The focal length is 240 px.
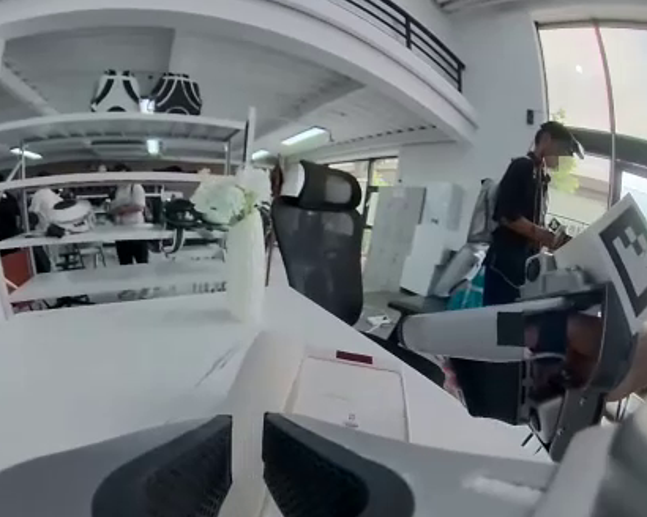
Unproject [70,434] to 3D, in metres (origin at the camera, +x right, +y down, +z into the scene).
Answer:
(-0.243, 0.176, 0.109)

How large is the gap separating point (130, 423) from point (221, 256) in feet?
7.766

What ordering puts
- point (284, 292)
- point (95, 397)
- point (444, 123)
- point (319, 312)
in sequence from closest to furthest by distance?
point (95, 397) → point (319, 312) → point (284, 292) → point (444, 123)

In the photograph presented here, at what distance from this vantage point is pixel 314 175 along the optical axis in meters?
0.806

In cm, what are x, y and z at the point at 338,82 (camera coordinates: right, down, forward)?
(28.6, -212.0, 269.7)

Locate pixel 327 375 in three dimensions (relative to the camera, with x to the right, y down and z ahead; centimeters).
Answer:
(0.8, 11.3, 21.8)

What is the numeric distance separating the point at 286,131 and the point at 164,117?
10.450ft

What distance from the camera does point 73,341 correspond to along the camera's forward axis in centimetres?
24.1

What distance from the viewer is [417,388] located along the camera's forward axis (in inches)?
12.24

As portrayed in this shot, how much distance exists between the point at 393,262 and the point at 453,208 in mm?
1152

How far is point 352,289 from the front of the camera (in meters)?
1.050

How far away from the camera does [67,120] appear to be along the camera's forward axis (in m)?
0.880

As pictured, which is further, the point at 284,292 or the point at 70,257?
the point at 70,257

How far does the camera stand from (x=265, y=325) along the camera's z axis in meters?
0.422

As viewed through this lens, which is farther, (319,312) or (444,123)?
(444,123)

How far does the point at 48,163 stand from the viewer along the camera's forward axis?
3.131m

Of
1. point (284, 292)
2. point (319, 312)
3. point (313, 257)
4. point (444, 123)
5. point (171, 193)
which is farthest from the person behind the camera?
point (171, 193)

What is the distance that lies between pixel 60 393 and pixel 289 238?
0.698m

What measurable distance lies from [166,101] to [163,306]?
1669mm

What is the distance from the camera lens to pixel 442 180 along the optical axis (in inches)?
134.20

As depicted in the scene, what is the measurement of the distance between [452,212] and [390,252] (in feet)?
3.572

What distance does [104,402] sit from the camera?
0.165 meters

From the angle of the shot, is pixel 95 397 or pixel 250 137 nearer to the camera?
pixel 95 397
